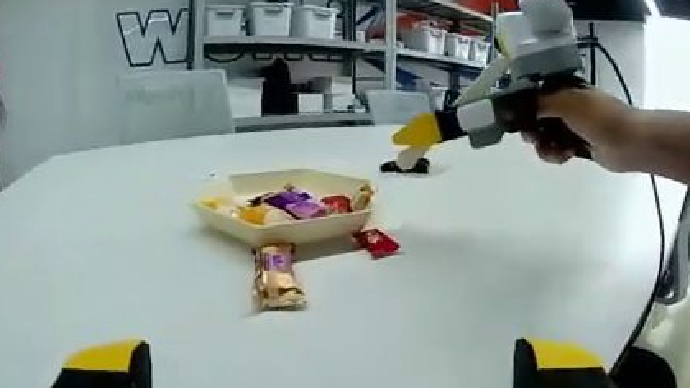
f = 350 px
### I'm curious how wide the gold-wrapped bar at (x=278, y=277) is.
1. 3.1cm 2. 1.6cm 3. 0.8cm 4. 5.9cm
1.

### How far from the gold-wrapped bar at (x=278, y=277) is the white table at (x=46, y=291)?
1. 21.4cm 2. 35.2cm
1.

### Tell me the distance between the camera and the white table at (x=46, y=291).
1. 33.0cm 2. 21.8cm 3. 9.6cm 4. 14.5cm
2.

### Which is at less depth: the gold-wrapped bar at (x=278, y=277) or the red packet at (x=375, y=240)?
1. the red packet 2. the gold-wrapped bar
2.

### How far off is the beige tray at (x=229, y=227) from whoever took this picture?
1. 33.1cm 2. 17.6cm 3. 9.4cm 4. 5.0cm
1.

